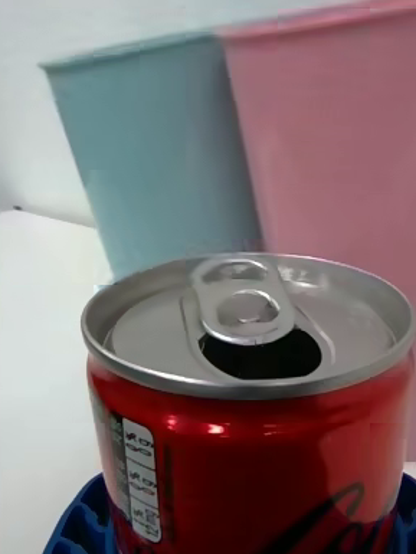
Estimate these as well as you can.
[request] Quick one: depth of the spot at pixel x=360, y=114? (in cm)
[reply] Around 21.7 cm
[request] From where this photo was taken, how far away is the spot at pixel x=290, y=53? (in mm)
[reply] Around 219 mm
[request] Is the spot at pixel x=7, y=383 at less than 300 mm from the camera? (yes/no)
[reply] No
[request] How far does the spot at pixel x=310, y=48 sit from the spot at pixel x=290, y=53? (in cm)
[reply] Around 1.0 cm
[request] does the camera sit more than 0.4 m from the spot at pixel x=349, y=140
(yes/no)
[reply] No
